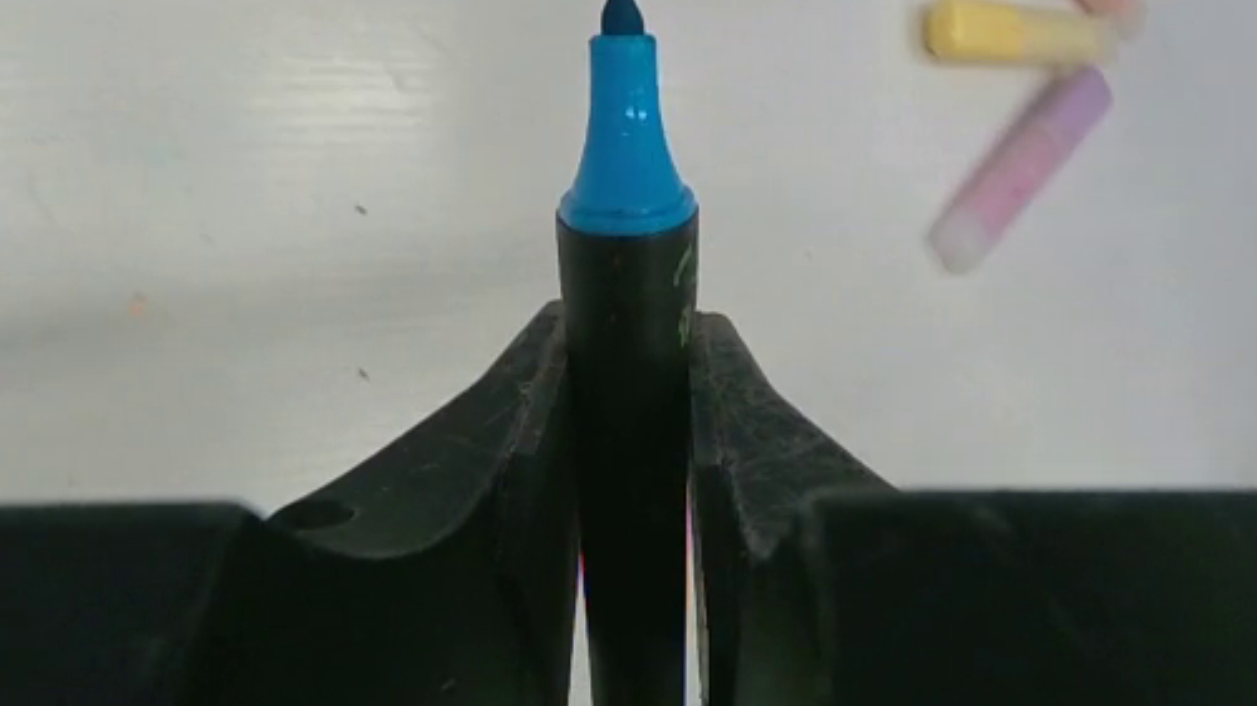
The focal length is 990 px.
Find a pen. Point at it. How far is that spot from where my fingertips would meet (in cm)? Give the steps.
Where the fingertips would meet: at (639, 327), depth ≈ 14.9 cm
Pen: at (629, 217), depth ≈ 10.6 cm
Ahead = object depth - fingertip depth = 10.6 - 14.9 = -4.3 cm
Right of the fingertips ≈ 0.1 cm
Down from the fingertips ≈ -1.7 cm
Distance = sqrt(ahead^2 + right^2 + down^2) = sqrt((-4.3)^2 + 0.1^2 + (-1.7)^2) = 4.6 cm
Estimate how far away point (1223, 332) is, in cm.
51.3
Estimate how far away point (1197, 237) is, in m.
0.500
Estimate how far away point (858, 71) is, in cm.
37.0
